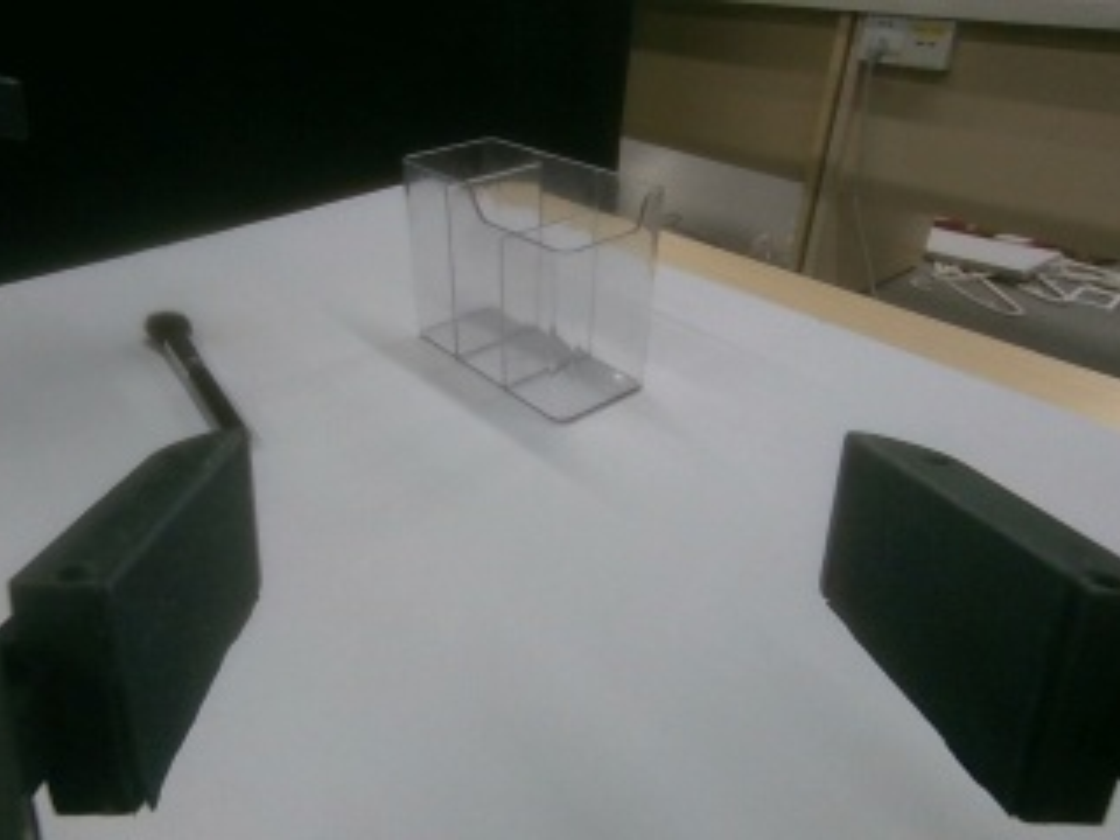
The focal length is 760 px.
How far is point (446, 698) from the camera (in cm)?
23.9
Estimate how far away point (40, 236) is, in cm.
75.7
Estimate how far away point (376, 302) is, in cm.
48.4
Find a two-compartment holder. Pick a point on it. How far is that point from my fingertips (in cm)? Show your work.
Where the fingertips would meet: pixel (531, 464), depth ≈ 11.2 cm
Two-compartment holder: pixel (481, 197), depth ≈ 37.8 cm
Ahead = object depth - fingertip depth = 37.8 - 11.2 = 26.6 cm
Right of the fingertips ≈ -0.4 cm
Down from the fingertips ≈ -11.7 cm
Total distance = √(ahead² + right² + down²) = √(26.6² + (-0.4)² + (-11.7)²) = 29.1 cm
